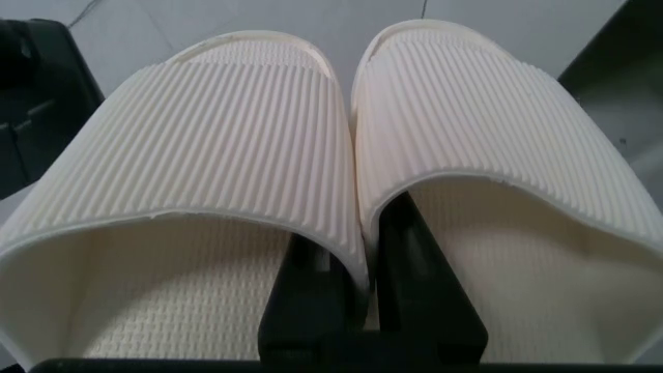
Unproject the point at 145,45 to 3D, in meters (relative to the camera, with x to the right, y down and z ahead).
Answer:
(-0.505, -0.388, 0.927)

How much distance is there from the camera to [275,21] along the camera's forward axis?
88.6 cm

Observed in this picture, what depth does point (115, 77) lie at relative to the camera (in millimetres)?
924

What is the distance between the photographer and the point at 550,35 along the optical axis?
451mm

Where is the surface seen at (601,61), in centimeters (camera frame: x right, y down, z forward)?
(48.5, -22.0, 59.0)

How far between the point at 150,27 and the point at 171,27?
6.8 centimetres

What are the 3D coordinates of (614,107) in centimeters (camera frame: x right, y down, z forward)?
(48.3, -13.2, 56.1)

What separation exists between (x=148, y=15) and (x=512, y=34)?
0.943 meters

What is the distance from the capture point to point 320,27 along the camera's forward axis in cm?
86.7

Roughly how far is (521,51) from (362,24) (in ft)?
1.503

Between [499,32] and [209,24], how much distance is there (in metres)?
0.729

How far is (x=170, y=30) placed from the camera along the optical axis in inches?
36.22

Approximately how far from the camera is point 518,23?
0.482 m

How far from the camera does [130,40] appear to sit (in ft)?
3.094

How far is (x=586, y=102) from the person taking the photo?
0.571m

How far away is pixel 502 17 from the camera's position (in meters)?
0.497
